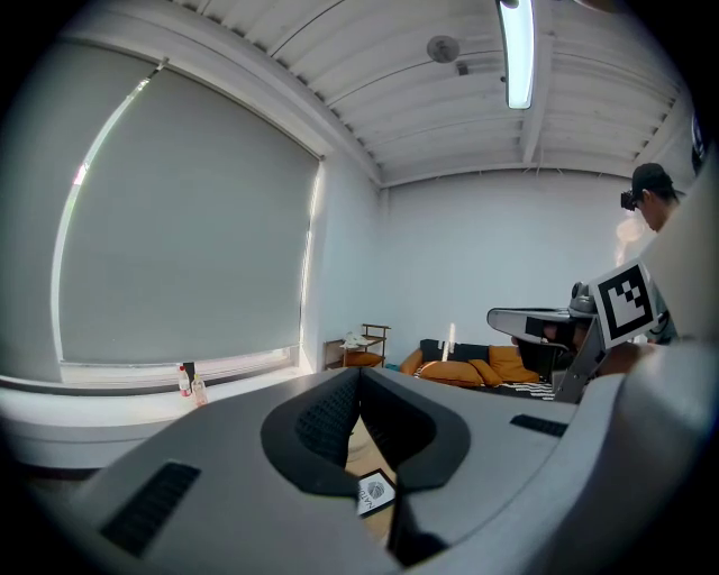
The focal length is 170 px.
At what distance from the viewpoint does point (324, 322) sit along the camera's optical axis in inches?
66.22

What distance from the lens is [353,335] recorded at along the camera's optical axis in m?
1.870

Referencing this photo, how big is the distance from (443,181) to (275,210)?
8.038ft

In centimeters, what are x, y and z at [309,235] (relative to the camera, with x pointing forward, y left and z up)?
(176.0, 55.8, 54.7)

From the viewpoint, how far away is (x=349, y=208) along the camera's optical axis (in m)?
1.991

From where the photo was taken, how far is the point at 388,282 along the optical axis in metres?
2.613

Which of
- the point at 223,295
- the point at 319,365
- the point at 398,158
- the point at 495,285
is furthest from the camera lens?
the point at 398,158

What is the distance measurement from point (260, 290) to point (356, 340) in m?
1.062

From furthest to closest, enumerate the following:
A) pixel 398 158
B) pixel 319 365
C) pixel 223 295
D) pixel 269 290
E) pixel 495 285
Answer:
pixel 398 158 > pixel 495 285 > pixel 319 365 > pixel 269 290 > pixel 223 295

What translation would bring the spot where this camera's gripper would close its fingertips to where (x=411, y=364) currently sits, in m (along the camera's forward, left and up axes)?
(1.642, -0.555, -0.826)

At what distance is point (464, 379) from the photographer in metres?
1.368

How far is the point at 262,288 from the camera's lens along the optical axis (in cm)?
134.9

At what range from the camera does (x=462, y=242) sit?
212.9 centimetres

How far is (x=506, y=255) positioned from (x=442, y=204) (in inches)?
45.92

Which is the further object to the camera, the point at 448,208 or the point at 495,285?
the point at 448,208

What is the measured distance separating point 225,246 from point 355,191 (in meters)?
1.687

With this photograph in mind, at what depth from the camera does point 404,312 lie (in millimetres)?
2449

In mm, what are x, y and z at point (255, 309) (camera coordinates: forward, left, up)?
(1298, 892, -202)

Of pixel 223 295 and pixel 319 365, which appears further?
pixel 319 365

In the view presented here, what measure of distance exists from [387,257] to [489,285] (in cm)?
153.0

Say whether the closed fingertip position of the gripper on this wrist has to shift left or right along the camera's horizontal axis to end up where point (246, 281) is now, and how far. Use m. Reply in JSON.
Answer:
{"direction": "left", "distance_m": 0.935}

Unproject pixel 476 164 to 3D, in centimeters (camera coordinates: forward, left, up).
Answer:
(182.2, -163.4, 171.4)

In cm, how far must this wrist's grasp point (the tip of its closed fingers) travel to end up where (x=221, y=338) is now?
146.2

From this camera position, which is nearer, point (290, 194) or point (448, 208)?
point (290, 194)

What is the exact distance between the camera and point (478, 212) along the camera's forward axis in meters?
2.025

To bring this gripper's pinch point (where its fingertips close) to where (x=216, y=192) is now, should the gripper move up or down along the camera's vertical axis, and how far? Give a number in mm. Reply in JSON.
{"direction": "up", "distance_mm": 750}

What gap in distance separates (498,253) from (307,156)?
2669 millimetres
